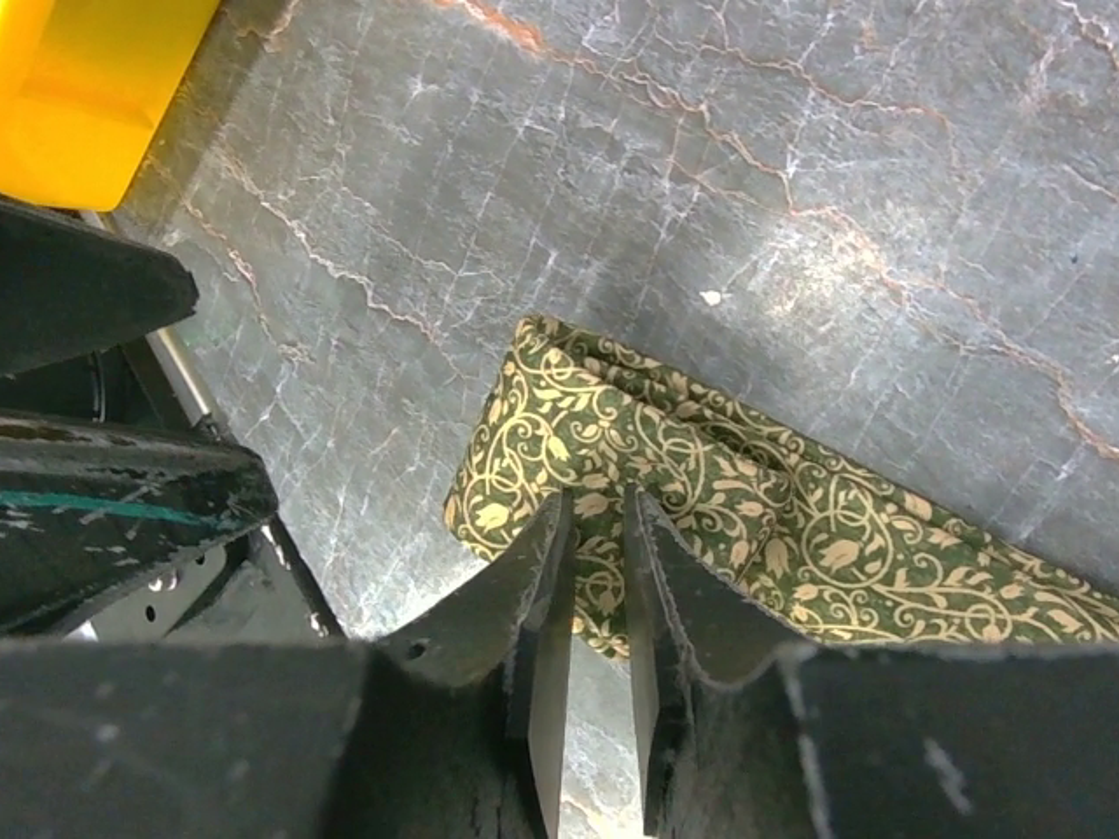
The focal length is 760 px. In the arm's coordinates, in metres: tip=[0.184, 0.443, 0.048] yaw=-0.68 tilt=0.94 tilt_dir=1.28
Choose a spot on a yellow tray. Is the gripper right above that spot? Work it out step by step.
Yellow tray: pixel (20, 86)
Going straight down, the gripper lands at: (605, 504)
Offset right in the image ~ -0.180 m
Offset up in the image ~ 0.109 m
Image right, in the arm's axes = (cos(yaw), sin(yaw)) = (cos(-0.68), sin(-0.68)) = (0.778, -0.629)
Image up, in the arm's axes = (-sin(yaw), cos(yaw)) = (0.629, 0.778)
Move = offset right * image right + offset up * image up = -0.180 * (0.778, -0.629) + 0.109 * (0.629, 0.778) = (-0.071, 0.198) m
Goal = tip + move = (0.184, 0.443) + (-0.071, 0.198) = (0.113, 0.641) m
Distance to move = sqrt((-0.071)**2 + 0.198**2) = 0.210 m
Lined up (within 0.02 m)? 0.210 >= 0.02, so no
